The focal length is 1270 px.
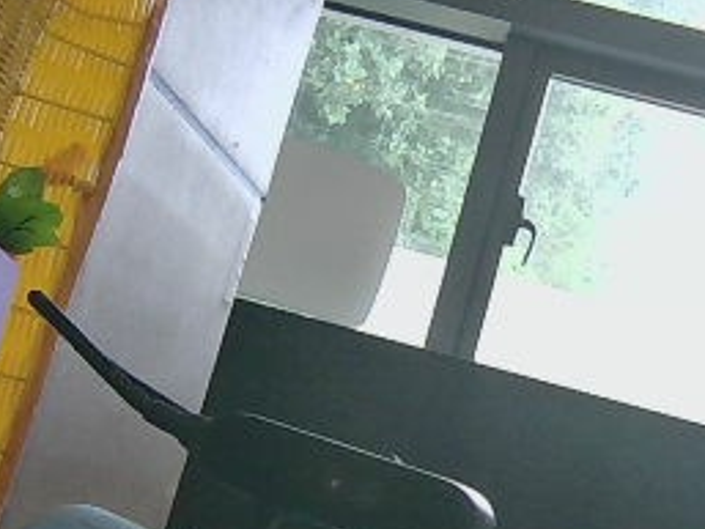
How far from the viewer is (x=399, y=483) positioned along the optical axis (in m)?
0.36

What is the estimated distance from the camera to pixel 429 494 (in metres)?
0.36

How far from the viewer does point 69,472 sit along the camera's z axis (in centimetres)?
109.5

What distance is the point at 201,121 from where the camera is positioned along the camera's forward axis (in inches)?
46.70

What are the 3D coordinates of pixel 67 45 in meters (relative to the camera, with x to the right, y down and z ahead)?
(-0.184, -0.142, 0.876)

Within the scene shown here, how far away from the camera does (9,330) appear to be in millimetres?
846

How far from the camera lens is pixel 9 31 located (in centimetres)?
83.0

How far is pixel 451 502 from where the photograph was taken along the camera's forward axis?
354mm

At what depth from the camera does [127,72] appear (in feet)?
2.91

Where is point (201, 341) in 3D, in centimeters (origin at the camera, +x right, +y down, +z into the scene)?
(-15.3, 8.0, 133.3)

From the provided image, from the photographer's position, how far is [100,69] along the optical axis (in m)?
0.88

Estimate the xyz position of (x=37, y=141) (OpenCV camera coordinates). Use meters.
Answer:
(-0.202, -0.079, 0.863)
